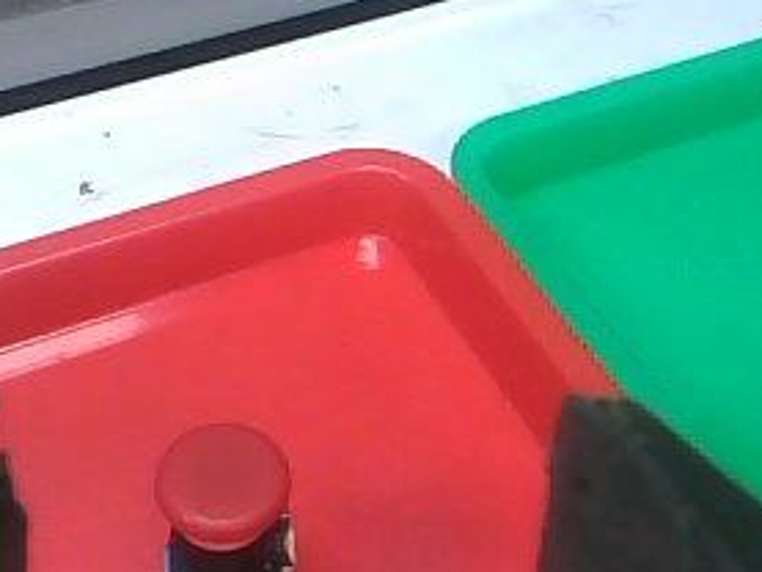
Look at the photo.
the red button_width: 3.6 cm
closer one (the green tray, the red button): The red button
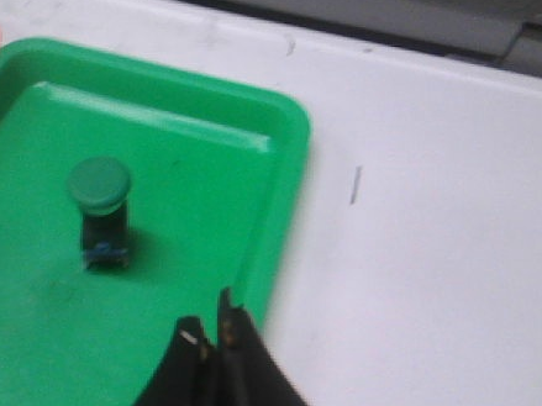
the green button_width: 3.5 cm
